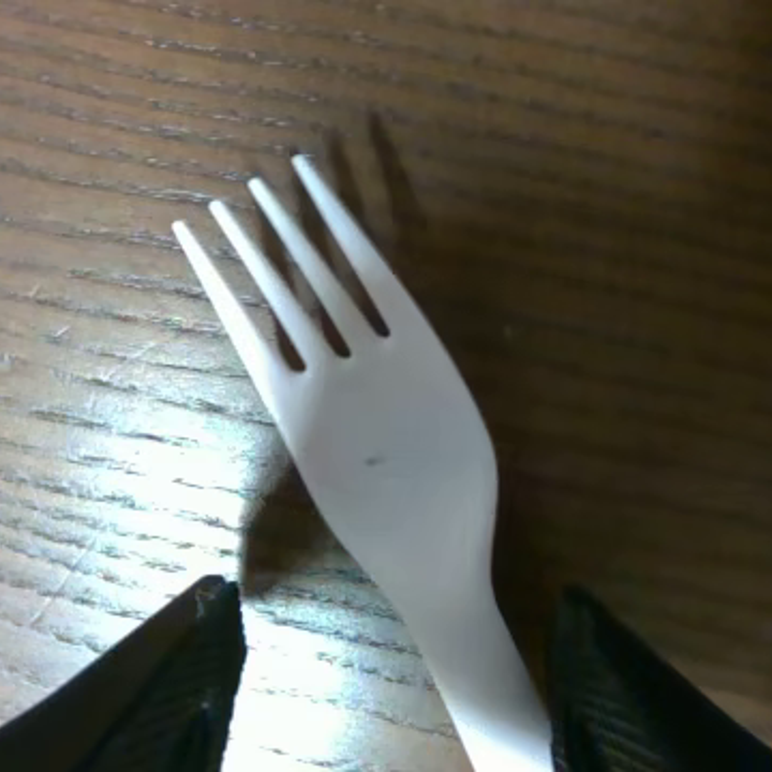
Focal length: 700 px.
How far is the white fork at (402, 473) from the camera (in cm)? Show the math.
True size ≈ 2.6 cm
Opposite edges: (324, 515), (485, 430)
Size in pixels = √((485 − 324)² + (515 − 430)²) = 182 px
Depth = focal length × true size ÷ size in pixels = 700 × 2.6 ÷ 182 = 10.0 cm
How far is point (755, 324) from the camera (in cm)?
8.8
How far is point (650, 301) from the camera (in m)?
0.09
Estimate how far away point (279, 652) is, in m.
0.11
